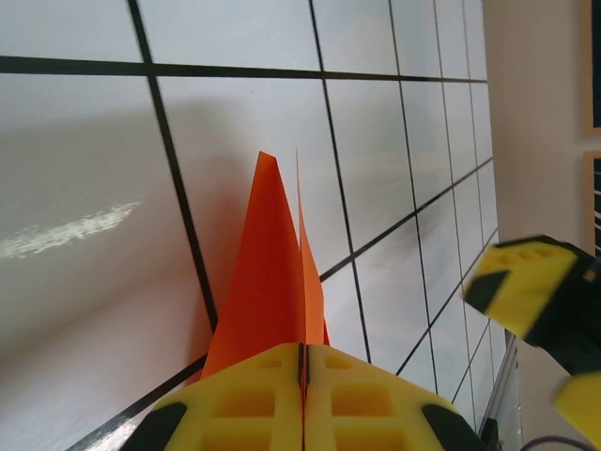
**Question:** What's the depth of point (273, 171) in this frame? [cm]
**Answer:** about 13.5 cm

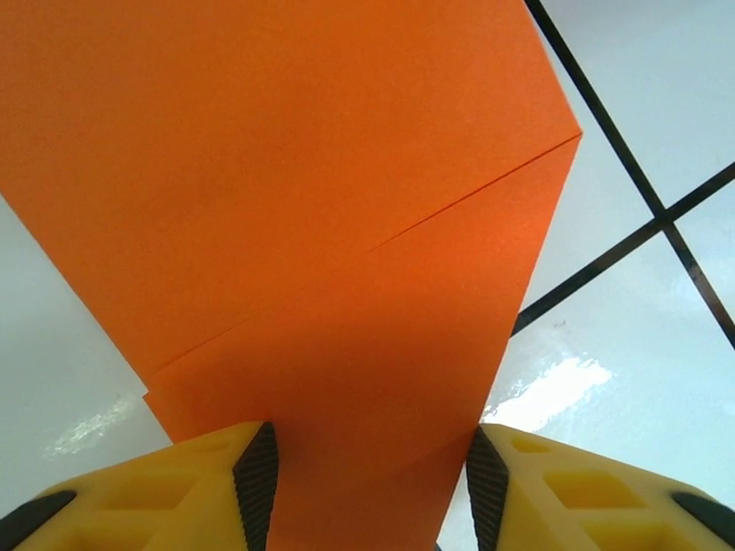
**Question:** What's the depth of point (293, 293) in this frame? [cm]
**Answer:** about 9.3 cm

